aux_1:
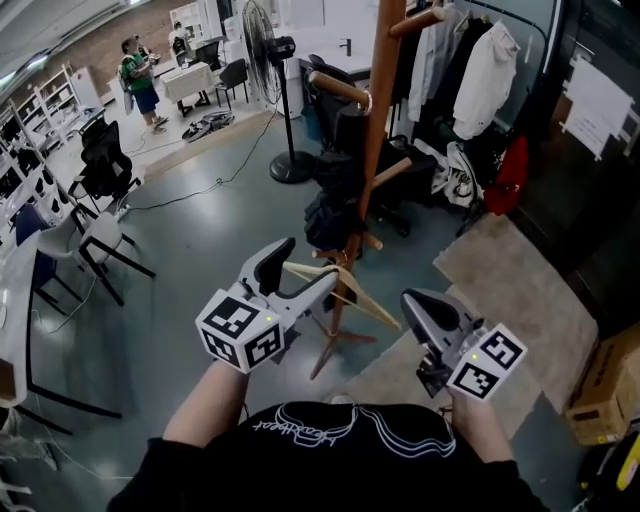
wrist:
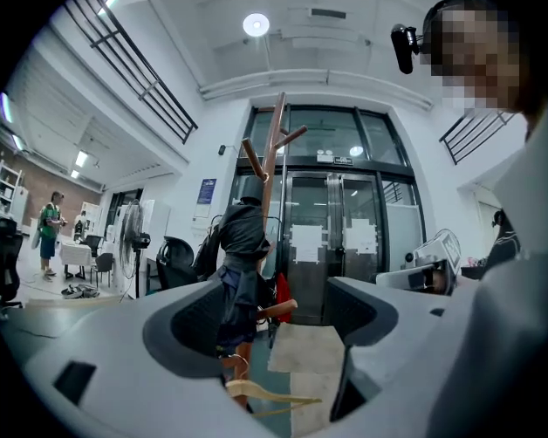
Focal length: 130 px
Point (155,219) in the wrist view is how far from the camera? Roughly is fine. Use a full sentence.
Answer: The picture puts point (155,219) in the wrist view at a depth of 6 feet.
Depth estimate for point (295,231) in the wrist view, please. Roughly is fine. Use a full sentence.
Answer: The depth of point (295,231) in the wrist view is 6 feet.
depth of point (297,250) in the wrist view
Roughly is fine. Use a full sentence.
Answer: Relative to the camera, point (297,250) in the wrist view sits at a depth of 6 feet.
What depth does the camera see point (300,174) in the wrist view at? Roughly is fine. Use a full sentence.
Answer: Point (300,174) in the wrist view appears at a camera distance of 7 feet.
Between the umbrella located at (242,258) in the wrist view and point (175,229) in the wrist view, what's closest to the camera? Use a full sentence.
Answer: Looking at the umbrella located at (242,258) in the wrist view and point (175,229) in the wrist view, what sits nearer the lens is the umbrella located at (242,258) in the wrist view.
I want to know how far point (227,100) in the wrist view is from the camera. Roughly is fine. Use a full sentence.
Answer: The depth at point (227,100) in the wrist view is 8 feet.
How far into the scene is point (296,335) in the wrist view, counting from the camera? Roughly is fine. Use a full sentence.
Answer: Point (296,335) in the wrist view sits 4 feet from the camera.
